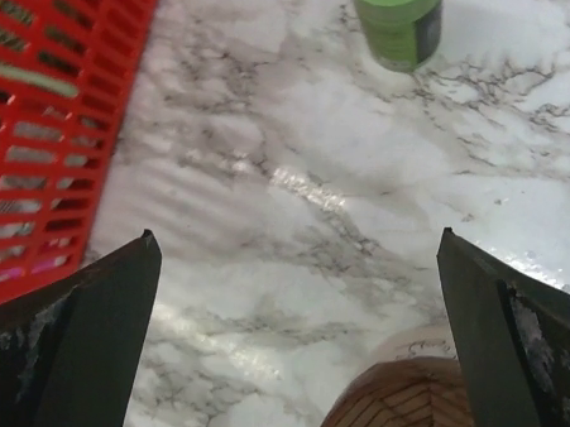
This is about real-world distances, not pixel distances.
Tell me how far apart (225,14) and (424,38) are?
161 millimetres

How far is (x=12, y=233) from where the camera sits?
30.6 cm

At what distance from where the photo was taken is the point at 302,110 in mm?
347

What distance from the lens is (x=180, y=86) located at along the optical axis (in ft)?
1.23

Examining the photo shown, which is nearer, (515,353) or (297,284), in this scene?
(515,353)

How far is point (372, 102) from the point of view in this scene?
1.091 feet

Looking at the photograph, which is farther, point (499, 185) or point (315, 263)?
point (315, 263)

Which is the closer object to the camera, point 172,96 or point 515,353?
point 515,353

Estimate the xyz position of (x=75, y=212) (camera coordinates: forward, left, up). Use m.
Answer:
(0.357, 0.146, 0.001)

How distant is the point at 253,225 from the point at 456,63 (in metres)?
0.18

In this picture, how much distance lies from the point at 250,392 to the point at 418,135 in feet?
0.69

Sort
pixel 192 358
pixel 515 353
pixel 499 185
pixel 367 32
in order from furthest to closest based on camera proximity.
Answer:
1. pixel 192 358
2. pixel 499 185
3. pixel 367 32
4. pixel 515 353

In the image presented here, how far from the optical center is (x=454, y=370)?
0.707ft

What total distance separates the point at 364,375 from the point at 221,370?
0.15 m

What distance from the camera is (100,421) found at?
0.11 m

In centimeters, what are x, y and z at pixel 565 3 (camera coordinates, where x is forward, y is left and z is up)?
(29.7, -18.0, 13.5)

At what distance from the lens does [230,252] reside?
0.36m

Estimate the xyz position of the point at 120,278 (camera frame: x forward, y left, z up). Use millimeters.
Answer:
(123, 39, -16)

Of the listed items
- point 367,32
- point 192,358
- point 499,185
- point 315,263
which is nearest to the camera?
point 367,32

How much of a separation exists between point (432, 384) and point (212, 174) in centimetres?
21.7

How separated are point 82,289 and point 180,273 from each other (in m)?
0.27

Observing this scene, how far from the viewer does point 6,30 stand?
25.1 centimetres

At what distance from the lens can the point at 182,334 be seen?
37.0 centimetres
